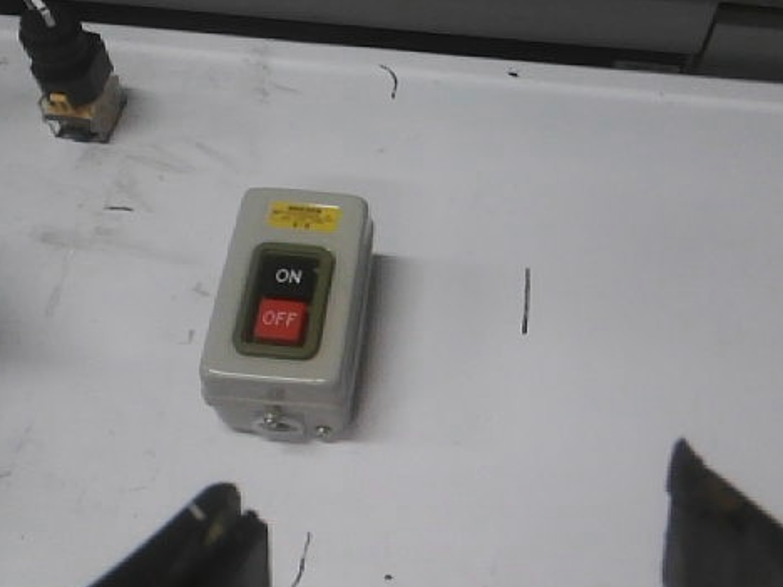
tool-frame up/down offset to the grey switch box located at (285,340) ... 5.0 cm down.
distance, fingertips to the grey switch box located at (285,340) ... 21.0 cm.
